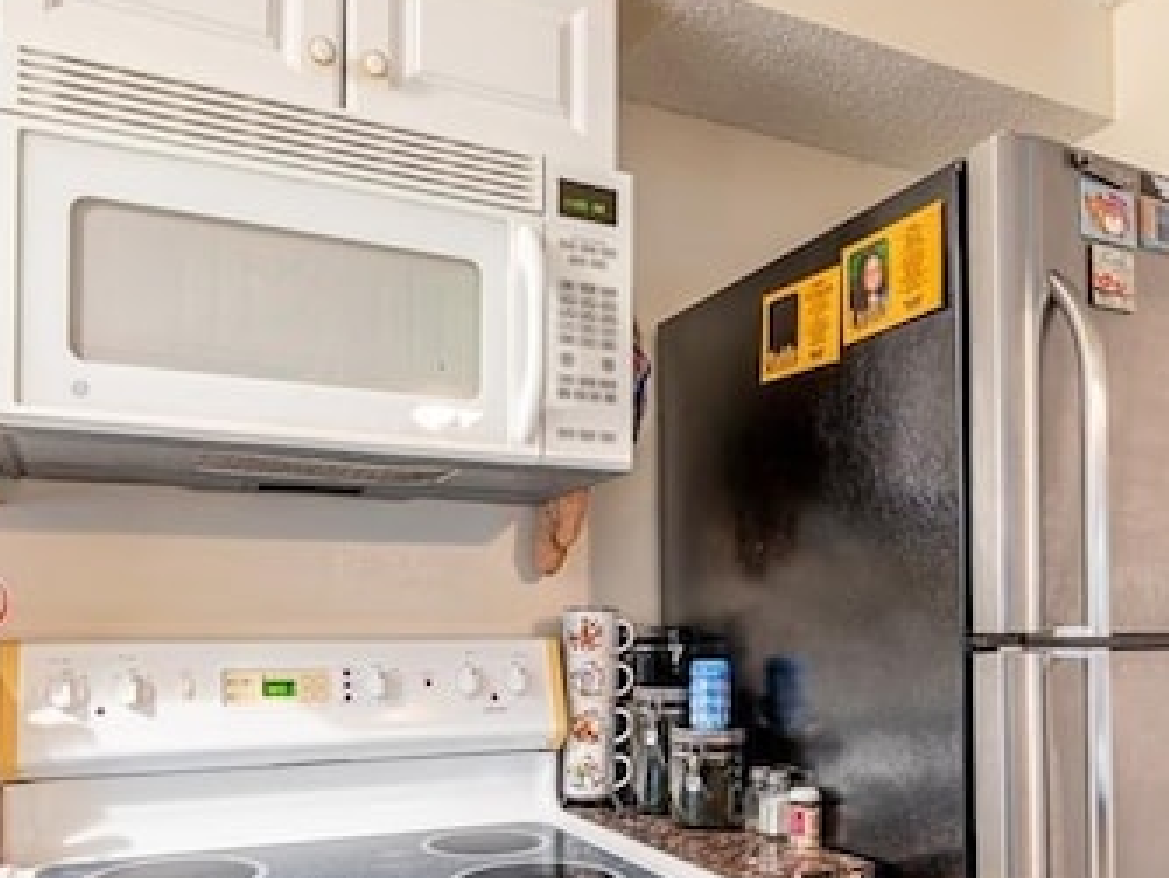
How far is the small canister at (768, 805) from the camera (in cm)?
159.2
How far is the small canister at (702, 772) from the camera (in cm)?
162.6
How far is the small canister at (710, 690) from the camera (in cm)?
167.6
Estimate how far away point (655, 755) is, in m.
1.752
